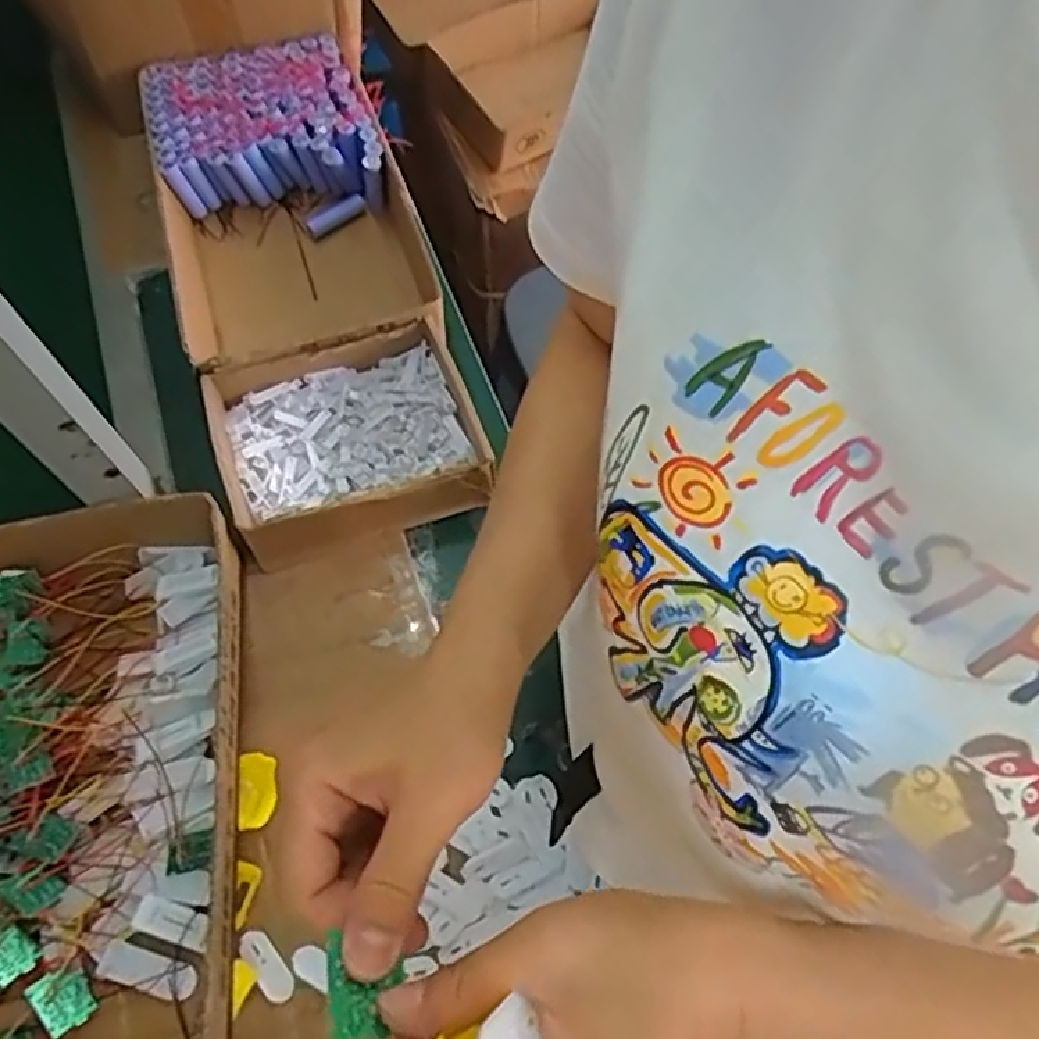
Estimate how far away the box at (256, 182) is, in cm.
85.5
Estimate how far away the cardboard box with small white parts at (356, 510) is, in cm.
72.5
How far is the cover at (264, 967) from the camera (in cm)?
57.0
